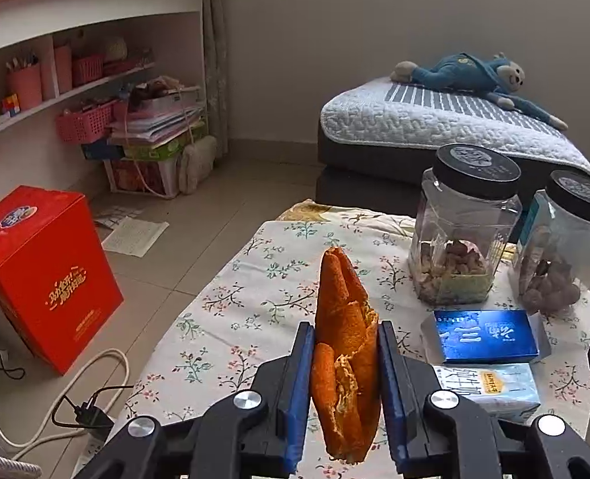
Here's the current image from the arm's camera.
### For this image, determine the depth of the surface at (375, 3). Roughly is fine.
95 cm

### Is distance camera to the surface at (90, 163) smaller than 200 cm? Return a boolean.
True

### Check whether the distance from the camera to the surface at (273, 52) exceeds 50 cm. Return a boolean.
True

### Please report the distance between the lens and the surface at (51, 255). Roughly is fine.
56 cm

### camera to the surface at (572, 235) distance pls
Roughly is fine.
29 cm

### Depth of the surface at (444, 343) from the viewer? Roughly is fine.
28 cm

### Report the point-to-point distance between the surface at (375, 3) and the surface at (572, 235). Roughly is fine.
102 cm

